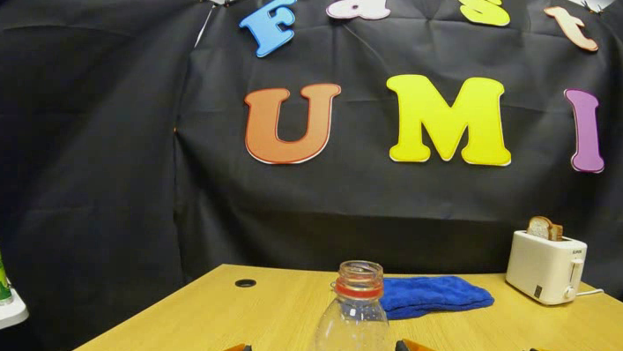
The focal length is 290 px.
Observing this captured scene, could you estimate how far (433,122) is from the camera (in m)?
0.673

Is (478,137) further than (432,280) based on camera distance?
Yes

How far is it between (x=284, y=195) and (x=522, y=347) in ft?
2.164

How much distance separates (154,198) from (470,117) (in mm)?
927

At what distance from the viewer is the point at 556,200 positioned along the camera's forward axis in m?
0.560

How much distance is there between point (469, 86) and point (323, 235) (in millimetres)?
622

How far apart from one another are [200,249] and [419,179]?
26.85 inches

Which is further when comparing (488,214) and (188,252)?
(188,252)

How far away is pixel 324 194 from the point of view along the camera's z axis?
71.7 centimetres

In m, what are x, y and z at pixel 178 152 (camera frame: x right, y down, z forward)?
(-0.427, -0.104, 0.844)

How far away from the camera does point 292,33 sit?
0.880 metres

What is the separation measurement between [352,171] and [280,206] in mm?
217

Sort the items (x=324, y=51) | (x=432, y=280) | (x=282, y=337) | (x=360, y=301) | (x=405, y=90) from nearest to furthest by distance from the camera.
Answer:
(x=360, y=301) < (x=282, y=337) < (x=432, y=280) < (x=405, y=90) < (x=324, y=51)

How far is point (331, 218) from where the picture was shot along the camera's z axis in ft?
2.307

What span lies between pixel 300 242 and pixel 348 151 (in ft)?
0.993

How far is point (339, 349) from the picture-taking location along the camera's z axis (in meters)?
0.125

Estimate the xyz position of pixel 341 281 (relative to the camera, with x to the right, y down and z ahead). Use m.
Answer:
(0.016, 0.065, 0.141)

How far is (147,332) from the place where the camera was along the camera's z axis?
0.325 meters

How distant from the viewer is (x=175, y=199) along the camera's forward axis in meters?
0.824

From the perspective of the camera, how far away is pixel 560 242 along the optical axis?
0.391 metres

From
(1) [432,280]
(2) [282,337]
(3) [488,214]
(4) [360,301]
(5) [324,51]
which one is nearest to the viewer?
(4) [360,301]

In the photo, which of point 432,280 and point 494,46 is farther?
point 494,46

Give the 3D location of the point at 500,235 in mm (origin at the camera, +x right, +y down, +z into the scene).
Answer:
(490, 150, 599)
